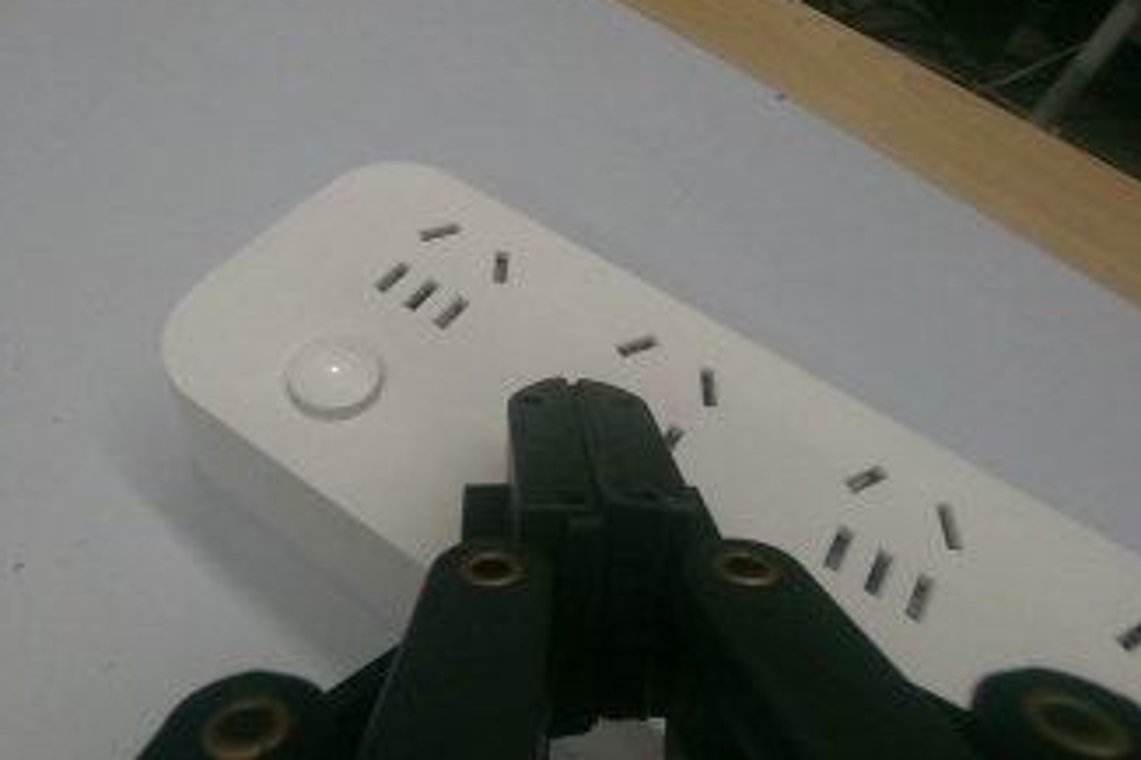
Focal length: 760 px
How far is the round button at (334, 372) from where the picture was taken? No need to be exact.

Estimated at 12 centimeters.

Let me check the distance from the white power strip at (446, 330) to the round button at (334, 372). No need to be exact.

Around 2 centimeters.

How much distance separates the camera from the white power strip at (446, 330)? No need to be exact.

I'd say 13 centimeters.

